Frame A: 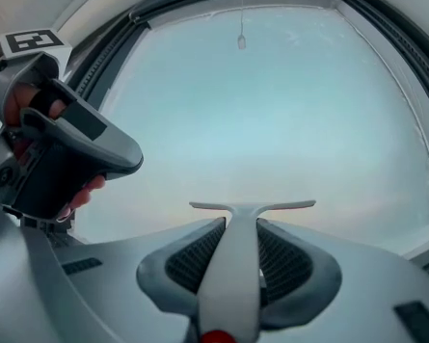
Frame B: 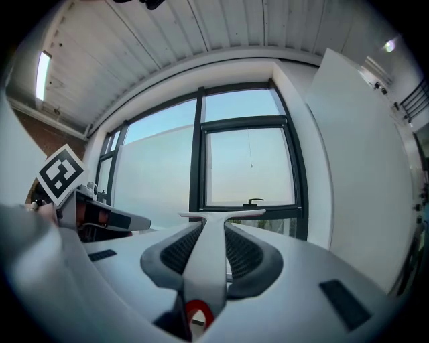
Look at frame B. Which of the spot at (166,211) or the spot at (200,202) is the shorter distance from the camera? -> the spot at (200,202)
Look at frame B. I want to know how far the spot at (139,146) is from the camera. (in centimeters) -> ~135.5cm
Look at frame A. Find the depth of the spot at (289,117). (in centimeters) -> ~19.3cm
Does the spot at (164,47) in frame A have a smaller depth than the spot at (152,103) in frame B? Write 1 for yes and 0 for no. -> 1
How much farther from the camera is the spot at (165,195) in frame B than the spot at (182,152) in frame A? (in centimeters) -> 80.1cm
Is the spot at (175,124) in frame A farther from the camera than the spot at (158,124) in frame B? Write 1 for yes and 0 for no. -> 0
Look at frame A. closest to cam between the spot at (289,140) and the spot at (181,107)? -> the spot at (289,140)
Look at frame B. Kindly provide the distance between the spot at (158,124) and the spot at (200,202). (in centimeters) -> ~134.1cm
